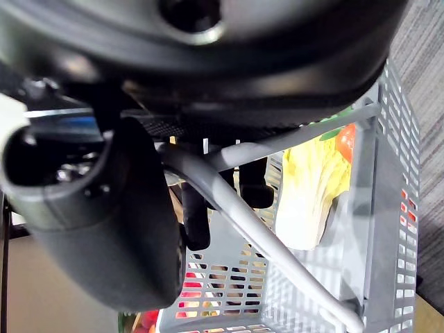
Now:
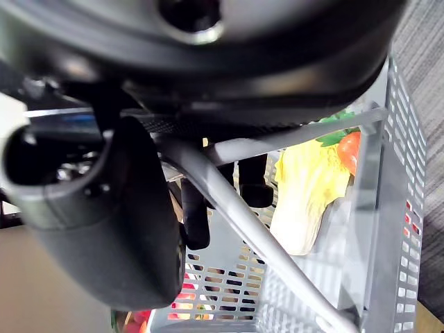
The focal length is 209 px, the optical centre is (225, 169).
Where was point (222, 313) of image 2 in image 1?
[228, 308]
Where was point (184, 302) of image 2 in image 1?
[191, 300]
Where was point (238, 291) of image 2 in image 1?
[243, 286]
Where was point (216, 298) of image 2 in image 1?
[221, 294]
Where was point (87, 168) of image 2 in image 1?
on the gripper
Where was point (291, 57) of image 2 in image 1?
on the gripper
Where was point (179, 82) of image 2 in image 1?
on the gripper
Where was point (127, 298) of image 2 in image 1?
on the gripper
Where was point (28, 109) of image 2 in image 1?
on the gripper
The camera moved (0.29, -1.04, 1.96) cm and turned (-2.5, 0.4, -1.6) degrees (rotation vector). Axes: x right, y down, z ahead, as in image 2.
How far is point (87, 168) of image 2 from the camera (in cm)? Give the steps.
In image 1: it moves with the camera, so can't triangulate
Depth ≈ 4.5 cm
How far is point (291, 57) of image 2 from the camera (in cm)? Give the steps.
In image 1: it moves with the camera, so can't triangulate
Depth ≈ 4.3 cm
